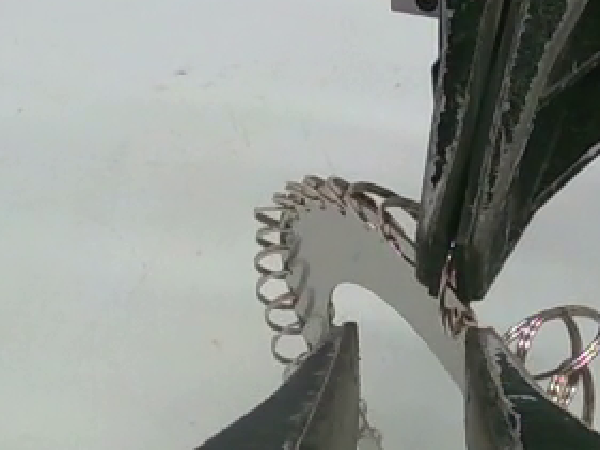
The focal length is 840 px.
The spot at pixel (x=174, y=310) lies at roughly 54.9 cm from the camera.
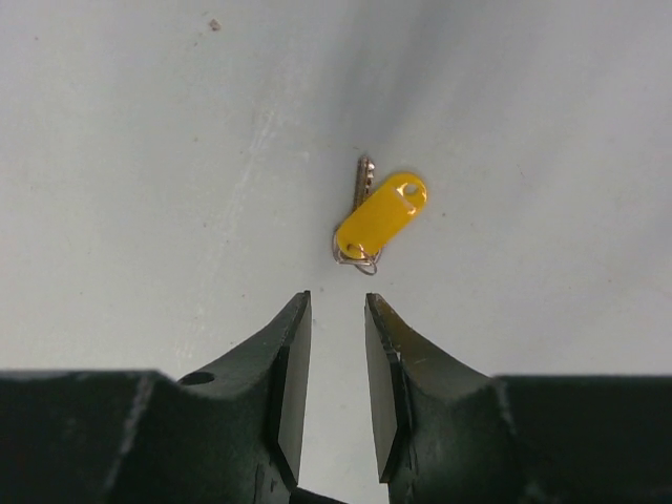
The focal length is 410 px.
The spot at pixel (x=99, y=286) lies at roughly 21.9 cm from the camera.
